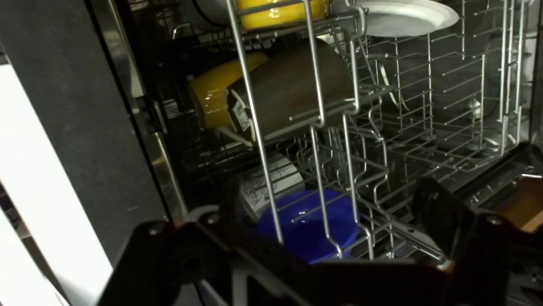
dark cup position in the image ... (292, 87)
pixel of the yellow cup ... (209, 95)
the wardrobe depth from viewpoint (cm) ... wardrobe not found
